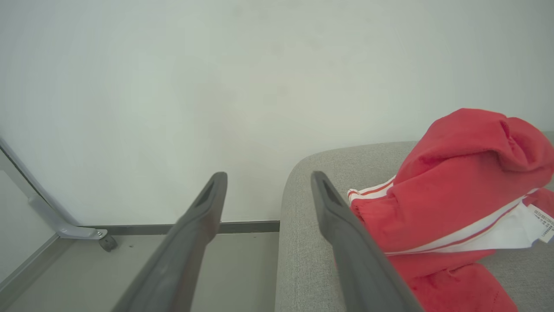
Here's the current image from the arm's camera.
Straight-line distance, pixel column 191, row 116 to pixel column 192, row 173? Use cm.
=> 17.4 cm.
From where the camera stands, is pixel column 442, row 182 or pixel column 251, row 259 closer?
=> Pixel column 442, row 182.
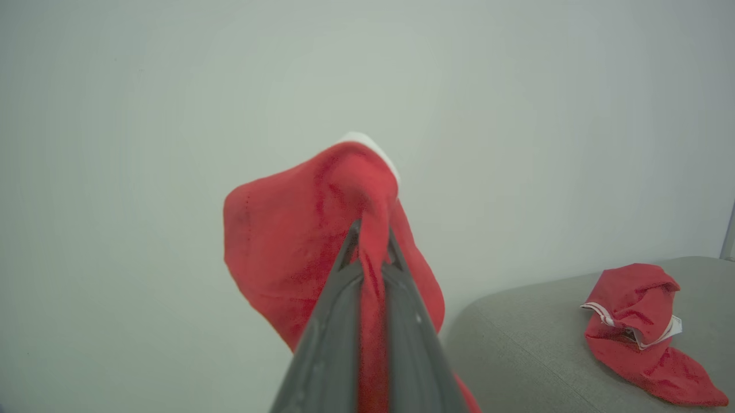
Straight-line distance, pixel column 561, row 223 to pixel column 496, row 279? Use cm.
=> 24.5 cm.
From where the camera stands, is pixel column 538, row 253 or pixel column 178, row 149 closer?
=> Pixel column 178, row 149.
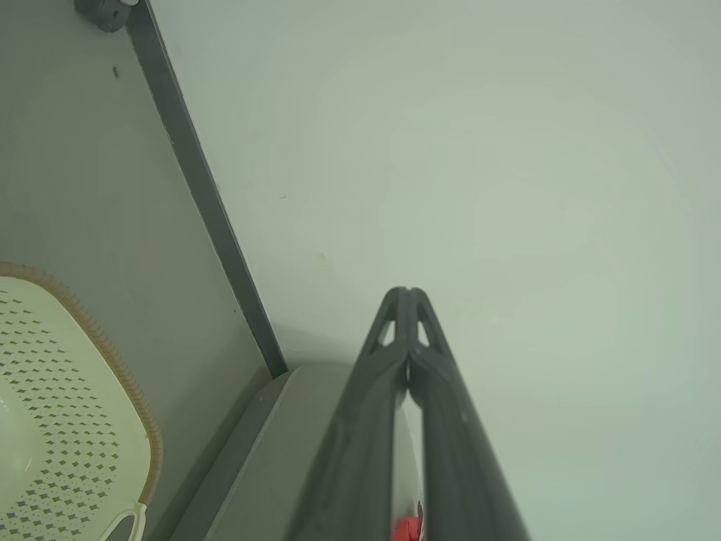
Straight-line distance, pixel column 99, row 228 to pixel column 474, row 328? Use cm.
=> 62.2 cm.
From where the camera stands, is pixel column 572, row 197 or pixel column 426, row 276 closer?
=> Pixel column 572, row 197.
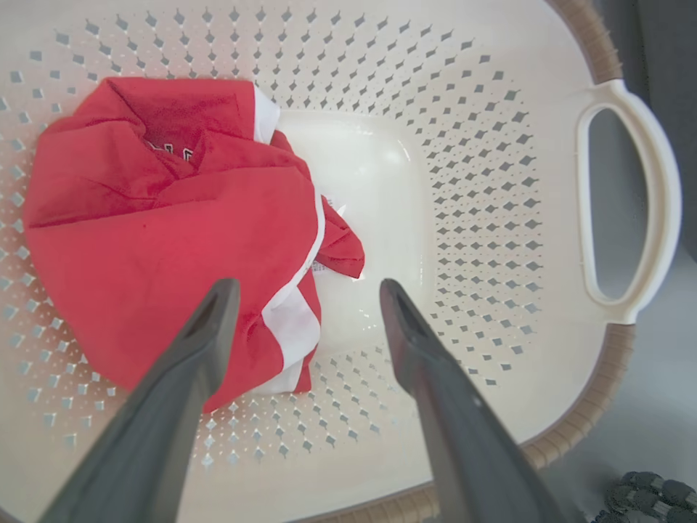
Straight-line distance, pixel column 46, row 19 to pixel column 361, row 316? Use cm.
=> 25.2 cm.
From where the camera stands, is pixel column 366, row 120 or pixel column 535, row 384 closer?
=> Pixel column 535, row 384.
